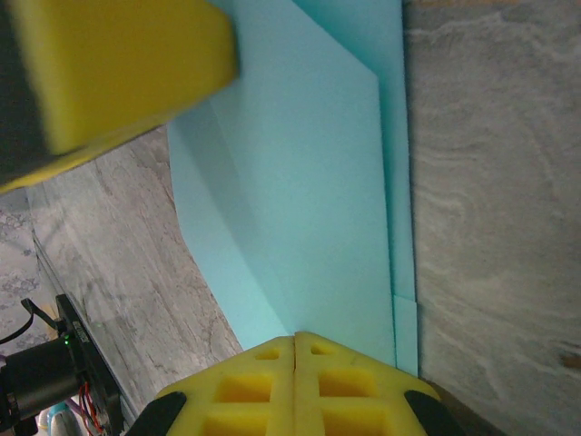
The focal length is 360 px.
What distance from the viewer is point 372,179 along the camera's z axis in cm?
6.7

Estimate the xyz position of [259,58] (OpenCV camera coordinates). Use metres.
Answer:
(-0.007, -0.036, 0.080)

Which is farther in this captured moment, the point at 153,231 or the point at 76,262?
the point at 76,262

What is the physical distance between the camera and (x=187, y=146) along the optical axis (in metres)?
0.119

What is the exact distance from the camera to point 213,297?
13.1 centimetres

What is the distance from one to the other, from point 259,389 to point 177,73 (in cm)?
6.5

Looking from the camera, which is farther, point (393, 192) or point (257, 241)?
point (257, 241)

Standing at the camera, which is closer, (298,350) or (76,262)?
(298,350)

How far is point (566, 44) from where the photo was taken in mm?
44

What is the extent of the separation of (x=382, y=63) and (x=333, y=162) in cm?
2.1

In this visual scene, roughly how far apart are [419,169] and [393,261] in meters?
0.019

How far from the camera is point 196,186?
12.1 cm

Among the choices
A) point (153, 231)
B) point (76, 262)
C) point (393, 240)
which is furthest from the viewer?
point (76, 262)

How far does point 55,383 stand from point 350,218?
392mm

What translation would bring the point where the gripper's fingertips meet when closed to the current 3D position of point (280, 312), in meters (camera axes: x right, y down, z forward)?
(-0.004, -0.009, 0.007)

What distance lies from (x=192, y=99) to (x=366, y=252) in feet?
0.155

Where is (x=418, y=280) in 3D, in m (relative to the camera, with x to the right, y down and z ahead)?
(0.024, 0.012, 0.066)

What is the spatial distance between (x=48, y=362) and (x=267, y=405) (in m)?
0.382

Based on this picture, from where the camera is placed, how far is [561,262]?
4.9 cm

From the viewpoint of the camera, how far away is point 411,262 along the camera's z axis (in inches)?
2.60

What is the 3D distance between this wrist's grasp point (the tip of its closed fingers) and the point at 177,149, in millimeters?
79

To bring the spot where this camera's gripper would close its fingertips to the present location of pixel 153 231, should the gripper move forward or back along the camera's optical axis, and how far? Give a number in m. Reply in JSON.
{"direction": "forward", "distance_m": 0.070}

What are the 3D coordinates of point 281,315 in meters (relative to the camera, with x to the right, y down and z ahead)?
(-0.003, 0.027, 0.100)

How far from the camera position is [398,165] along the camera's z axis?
6.4 cm

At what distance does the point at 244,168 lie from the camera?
0.097 m

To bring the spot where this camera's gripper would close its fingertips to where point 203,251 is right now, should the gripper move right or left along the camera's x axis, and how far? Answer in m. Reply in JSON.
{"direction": "left", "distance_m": 0.033}

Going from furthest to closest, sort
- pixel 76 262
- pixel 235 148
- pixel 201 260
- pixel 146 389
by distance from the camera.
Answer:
pixel 76 262, pixel 146 389, pixel 201 260, pixel 235 148
